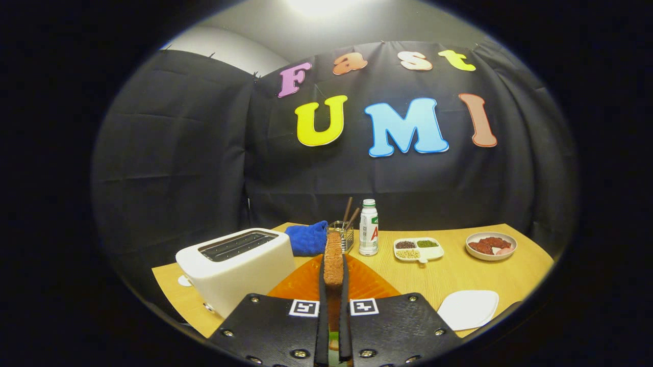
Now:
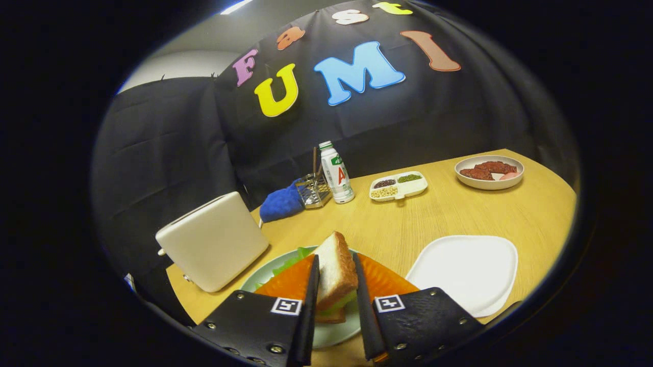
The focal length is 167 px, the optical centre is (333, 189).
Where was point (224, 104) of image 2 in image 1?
[257, 111]
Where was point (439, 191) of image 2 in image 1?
[451, 258]
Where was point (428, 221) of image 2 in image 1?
[444, 284]
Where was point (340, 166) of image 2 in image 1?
[376, 225]
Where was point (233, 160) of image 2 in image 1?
[247, 173]
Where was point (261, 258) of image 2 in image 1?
hidden
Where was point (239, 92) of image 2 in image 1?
[277, 103]
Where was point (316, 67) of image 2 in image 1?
[367, 109]
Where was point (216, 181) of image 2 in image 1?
[223, 186]
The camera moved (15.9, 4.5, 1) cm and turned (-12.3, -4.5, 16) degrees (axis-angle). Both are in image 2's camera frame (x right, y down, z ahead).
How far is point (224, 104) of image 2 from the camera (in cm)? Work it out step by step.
Same point in image 1: (257, 111)
Lens distortion: too large to triangulate
Depth by eye ~ 89.9 cm
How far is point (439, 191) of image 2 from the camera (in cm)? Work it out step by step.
Same point in image 1: (451, 258)
Lens distortion: too large to triangulate
Depth by eye ~ 36.3 cm
